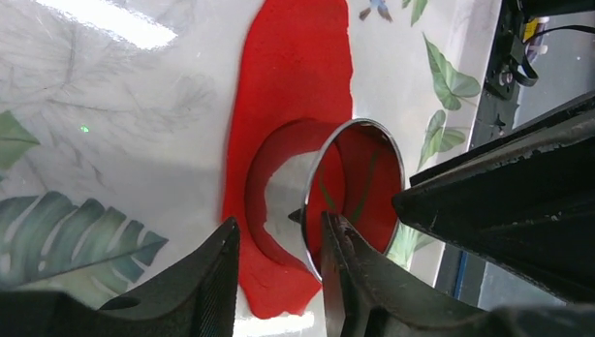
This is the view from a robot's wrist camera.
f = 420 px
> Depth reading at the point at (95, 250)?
133 millimetres.
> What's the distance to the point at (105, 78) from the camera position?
129 millimetres.
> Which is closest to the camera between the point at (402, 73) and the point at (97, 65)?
The point at (97, 65).
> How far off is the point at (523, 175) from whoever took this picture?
137 millimetres.
